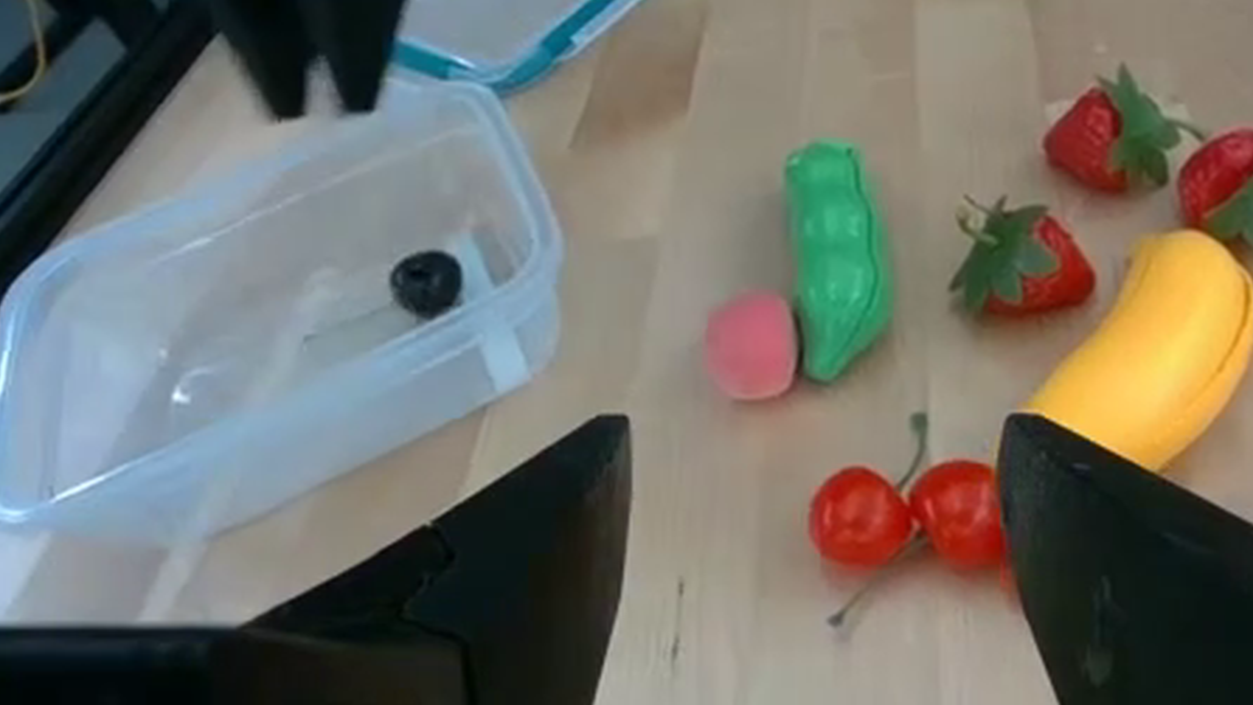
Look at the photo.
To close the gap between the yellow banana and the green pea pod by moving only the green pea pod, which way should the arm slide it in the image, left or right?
right
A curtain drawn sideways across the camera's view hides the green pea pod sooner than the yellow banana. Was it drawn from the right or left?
left
